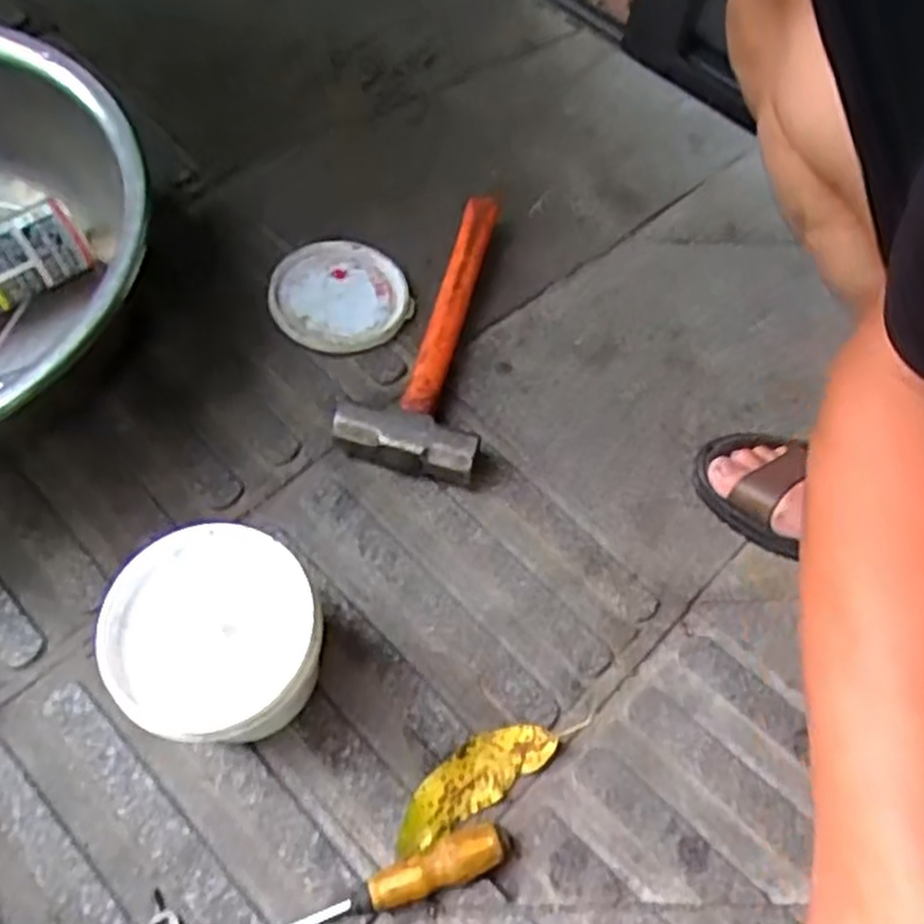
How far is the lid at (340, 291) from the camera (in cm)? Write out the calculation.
Edges: (268, 300), (414, 300)
Physical size across the line of sight ≈ 13.7 cm
Size in pixels = 414 − 268 = 146 px
Focal length ≈ 800 px
Distance from the camera = focal length × physical size / size in pixels = 800 × 13.7 / 146 = 75.1 cm
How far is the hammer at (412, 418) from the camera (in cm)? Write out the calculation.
Edges: (474, 196), (417, 475)
Physical size across the line of sight ≈ 26.2 cm
Size in pixels = √((474 − 417)² + (475 − 196)²) = 285 px
Distance from the camera = focal length × physical size / size in pixels = 800 × 26.2 / 285 = 73.5 cm
